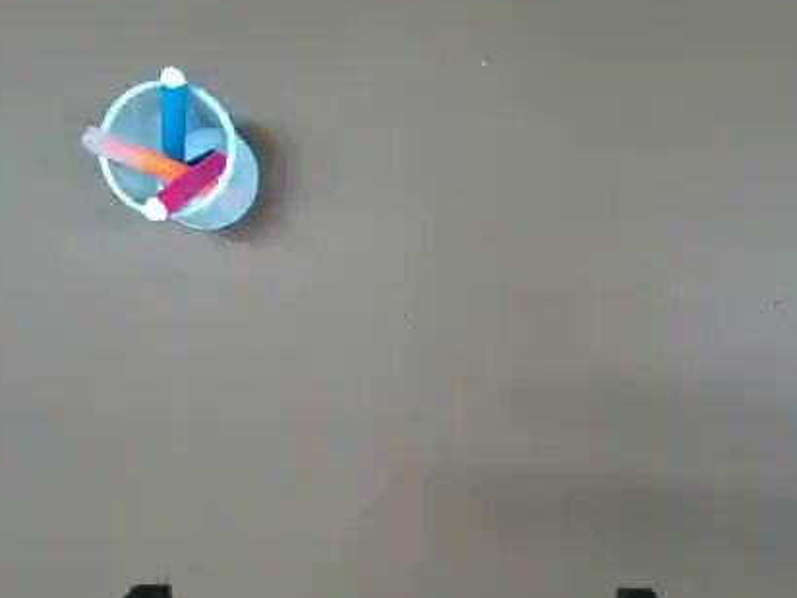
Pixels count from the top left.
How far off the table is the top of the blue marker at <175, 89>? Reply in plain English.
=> Measured up from the table, the highest point of the blue marker at <175, 89> is at 11 centimeters.
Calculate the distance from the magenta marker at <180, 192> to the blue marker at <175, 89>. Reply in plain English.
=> Between the magenta marker at <180, 192> and the blue marker at <175, 89>, the distance is 7 centimeters.
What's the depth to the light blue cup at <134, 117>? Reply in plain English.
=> From the lens, the light blue cup at <134, 117> is about 51 centimeters away.
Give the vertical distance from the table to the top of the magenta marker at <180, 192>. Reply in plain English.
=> The top of the magenta marker at <180, 192> is 11 centimeters above the table.
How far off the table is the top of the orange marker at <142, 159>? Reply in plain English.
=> Measured up from the table, the highest point of the orange marker at <142, 159> is at 10 centimeters.
